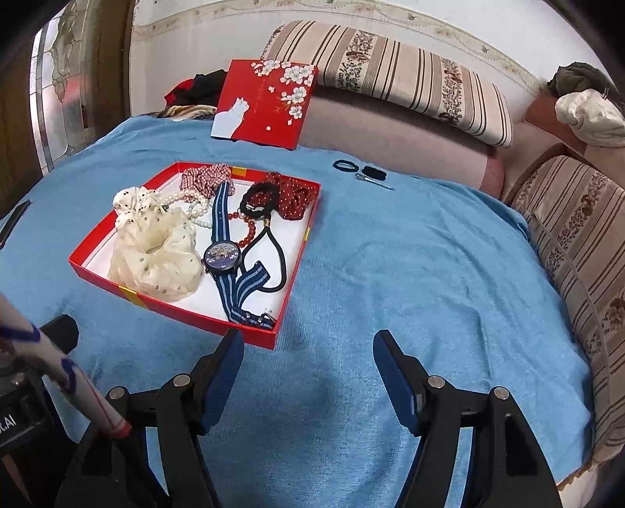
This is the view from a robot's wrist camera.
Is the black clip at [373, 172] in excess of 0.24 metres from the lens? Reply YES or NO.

YES

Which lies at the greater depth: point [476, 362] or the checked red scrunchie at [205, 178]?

The checked red scrunchie at [205, 178]

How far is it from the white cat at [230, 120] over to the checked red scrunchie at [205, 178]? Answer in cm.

32.2 centimetres

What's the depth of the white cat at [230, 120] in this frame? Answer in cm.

50.5 centimetres

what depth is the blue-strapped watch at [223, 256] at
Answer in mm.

233 millimetres

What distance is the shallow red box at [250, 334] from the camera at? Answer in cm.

17.7 centimetres

